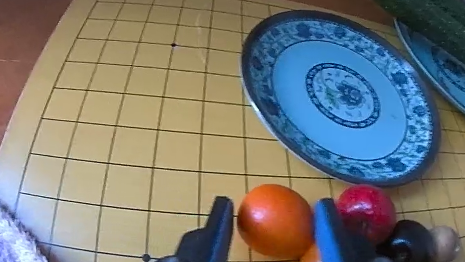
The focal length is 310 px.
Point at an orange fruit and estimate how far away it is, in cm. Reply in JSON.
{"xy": [274, 218], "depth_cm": 12.0}
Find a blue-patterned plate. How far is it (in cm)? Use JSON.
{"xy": [332, 91], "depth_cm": 20.2}
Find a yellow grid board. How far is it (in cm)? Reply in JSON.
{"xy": [129, 130], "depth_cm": 15.1}
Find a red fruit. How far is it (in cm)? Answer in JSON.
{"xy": [366, 209], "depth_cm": 13.0}
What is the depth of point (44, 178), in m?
0.12
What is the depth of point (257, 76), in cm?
18.4
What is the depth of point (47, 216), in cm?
11.2
